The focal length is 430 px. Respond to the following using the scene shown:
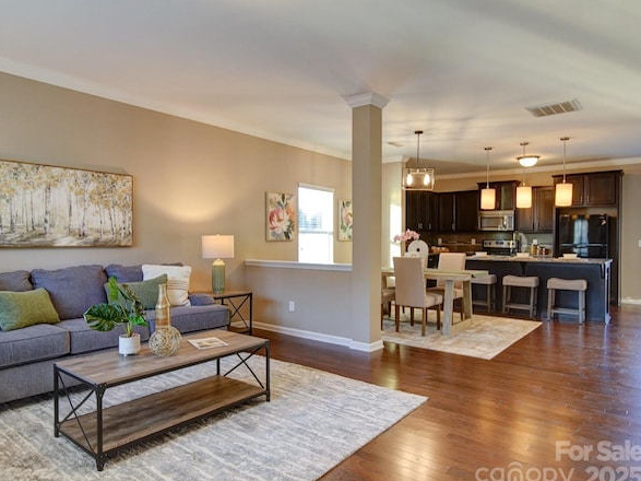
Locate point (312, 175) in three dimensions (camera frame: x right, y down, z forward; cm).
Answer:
(-13, -108, 719)

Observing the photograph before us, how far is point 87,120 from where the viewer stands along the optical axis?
167 inches

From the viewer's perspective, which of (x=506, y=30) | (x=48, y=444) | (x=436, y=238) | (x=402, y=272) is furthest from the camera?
(x=436, y=238)

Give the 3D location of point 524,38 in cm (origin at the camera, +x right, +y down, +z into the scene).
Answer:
(151, -149, 320)

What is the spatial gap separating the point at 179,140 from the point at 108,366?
3.24 m

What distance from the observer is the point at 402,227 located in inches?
323

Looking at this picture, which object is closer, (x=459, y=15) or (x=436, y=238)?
(x=459, y=15)

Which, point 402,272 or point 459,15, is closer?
point 459,15

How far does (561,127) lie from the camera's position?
228 inches

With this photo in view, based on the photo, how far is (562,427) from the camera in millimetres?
2771

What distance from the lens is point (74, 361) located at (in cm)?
259

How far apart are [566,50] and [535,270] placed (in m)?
4.20

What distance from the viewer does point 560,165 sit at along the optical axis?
8.78 m

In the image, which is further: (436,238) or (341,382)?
(436,238)

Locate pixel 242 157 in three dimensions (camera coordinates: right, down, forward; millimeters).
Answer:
(-1054, -1121, 5881)

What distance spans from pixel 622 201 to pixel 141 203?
837 cm

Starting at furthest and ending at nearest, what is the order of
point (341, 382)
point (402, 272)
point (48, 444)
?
point (402, 272) > point (341, 382) > point (48, 444)

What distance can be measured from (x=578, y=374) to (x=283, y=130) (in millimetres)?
4535

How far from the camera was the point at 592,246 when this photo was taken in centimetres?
801

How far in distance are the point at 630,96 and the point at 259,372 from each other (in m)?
4.65

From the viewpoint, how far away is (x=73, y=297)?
3.80m

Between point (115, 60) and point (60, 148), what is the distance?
102 centimetres

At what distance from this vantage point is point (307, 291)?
5262mm
